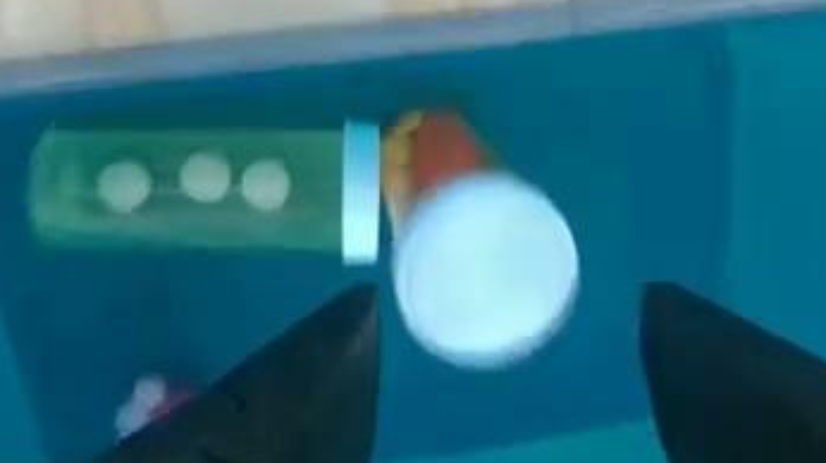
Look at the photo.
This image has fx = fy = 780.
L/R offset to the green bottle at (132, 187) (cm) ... left 7.1
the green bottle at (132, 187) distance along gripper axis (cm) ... 4.3
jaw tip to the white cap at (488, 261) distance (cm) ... 0.9
